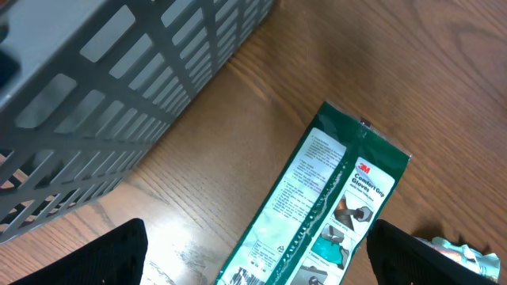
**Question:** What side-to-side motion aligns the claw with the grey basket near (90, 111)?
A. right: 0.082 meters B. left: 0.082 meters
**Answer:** B.

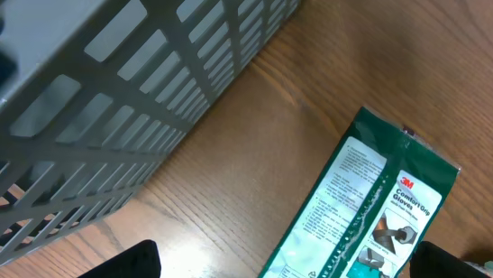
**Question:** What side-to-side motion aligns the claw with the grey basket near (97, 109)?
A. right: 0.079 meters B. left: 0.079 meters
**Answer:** B.

